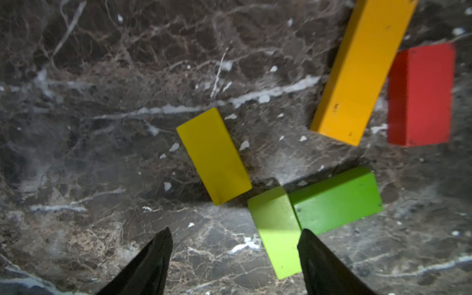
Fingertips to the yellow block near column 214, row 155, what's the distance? 4.8cm
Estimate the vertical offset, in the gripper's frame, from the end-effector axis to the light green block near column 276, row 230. down 2.1cm
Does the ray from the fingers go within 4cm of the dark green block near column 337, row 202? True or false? false
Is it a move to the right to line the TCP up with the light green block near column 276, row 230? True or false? true
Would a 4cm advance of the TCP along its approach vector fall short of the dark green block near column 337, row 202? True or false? false
